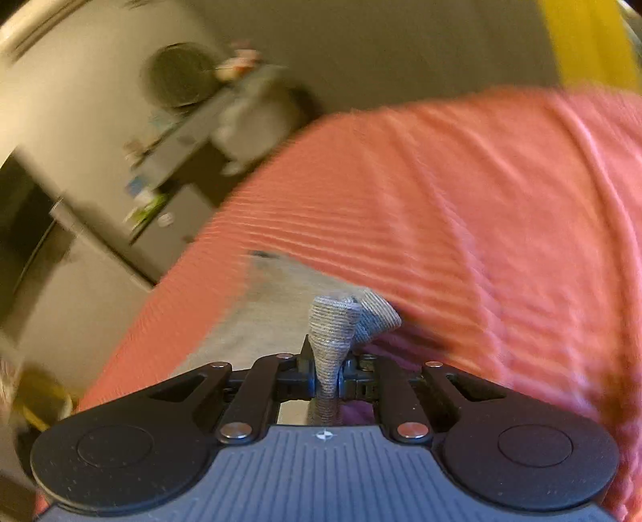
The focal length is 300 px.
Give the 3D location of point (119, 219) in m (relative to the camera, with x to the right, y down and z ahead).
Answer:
(-1.157, -0.299, 1.426)

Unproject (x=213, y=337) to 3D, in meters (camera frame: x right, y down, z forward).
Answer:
(-0.122, 0.074, 0.321)

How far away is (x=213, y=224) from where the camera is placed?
598mm

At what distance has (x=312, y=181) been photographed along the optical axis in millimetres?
421

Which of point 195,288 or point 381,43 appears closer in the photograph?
point 195,288

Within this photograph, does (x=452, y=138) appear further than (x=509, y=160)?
Yes

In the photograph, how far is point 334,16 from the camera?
87.9cm

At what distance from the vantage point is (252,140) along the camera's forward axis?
1.258 meters

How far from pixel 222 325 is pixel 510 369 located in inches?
11.43

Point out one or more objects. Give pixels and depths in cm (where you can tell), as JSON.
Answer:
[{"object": "leg", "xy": [257, 321], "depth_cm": 28.9}, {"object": "bedspread", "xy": [461, 221], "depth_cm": 20.7}, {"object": "pants", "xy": [332, 325]}]

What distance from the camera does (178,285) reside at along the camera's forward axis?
50.6 centimetres

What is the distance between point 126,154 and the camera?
1353 millimetres

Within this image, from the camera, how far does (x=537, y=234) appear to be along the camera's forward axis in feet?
0.525

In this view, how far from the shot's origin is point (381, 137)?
376 millimetres

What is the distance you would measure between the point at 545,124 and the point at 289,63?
58.91 inches

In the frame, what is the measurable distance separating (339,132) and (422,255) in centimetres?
35.4

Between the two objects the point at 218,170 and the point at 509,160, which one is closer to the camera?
the point at 509,160

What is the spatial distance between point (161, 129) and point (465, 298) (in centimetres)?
174.5
